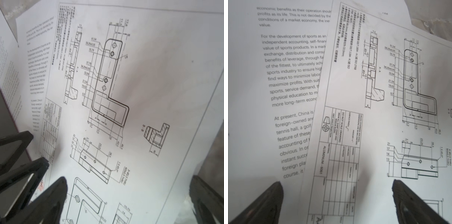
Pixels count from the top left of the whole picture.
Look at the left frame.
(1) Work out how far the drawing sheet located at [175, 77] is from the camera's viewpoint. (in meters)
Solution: 0.09 m
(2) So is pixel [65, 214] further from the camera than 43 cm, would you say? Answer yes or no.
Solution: no
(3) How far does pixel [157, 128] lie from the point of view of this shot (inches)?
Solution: 4 in
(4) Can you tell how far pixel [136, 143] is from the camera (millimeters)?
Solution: 116 mm
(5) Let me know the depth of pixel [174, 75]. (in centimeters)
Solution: 9 cm
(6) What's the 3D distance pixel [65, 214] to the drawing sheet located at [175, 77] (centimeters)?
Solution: 22 cm
